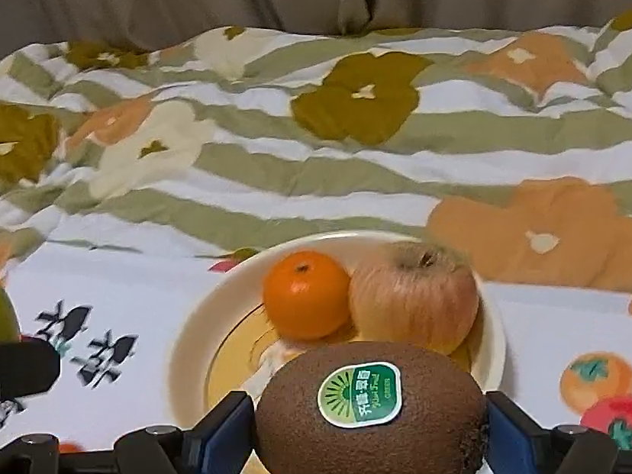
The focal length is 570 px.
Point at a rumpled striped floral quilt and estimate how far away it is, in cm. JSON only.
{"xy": [430, 140], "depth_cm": 83.4}
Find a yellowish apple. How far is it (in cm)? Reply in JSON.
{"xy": [414, 296], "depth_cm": 29.5}
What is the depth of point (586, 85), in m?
0.949
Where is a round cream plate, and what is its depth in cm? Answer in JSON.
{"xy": [194, 355], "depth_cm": 34.5}
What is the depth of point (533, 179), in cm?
74.1
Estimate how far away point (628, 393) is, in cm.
29.9
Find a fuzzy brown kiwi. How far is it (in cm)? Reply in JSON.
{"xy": [373, 432], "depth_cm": 11.6}
